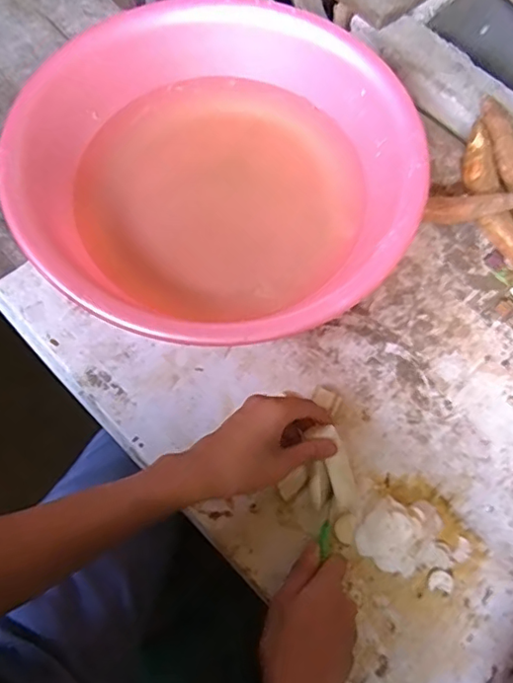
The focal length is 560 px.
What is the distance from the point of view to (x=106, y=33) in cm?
63.5

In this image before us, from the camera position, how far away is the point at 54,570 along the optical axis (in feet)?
1.311

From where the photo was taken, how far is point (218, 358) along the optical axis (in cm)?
59.8

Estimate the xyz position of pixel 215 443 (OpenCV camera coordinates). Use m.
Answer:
(-0.033, 0.084, 0.464)

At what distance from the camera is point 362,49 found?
24.21 inches

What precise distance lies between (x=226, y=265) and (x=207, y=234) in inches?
1.93

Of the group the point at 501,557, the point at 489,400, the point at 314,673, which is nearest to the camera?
the point at 314,673

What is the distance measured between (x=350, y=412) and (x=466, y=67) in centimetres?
51.0

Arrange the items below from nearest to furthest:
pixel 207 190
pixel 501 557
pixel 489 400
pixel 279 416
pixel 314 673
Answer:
pixel 314 673 → pixel 279 416 → pixel 501 557 → pixel 489 400 → pixel 207 190

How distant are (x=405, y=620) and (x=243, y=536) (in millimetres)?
165

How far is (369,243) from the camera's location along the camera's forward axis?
0.567 metres

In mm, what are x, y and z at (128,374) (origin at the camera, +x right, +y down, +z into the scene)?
(-134, 34, 592)

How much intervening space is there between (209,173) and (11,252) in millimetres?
247

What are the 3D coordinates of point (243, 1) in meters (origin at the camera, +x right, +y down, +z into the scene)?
(-0.014, -0.385, 0.633)

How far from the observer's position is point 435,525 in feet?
1.720

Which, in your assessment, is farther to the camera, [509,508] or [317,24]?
[317,24]

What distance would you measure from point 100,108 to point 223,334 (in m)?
0.352

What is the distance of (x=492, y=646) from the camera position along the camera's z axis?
50.4 cm

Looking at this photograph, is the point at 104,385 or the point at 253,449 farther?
the point at 104,385

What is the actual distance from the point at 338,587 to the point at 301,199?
416mm

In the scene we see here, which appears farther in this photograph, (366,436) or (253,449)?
(366,436)

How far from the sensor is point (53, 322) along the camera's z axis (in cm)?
61.3

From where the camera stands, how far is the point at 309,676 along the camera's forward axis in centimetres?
41.1
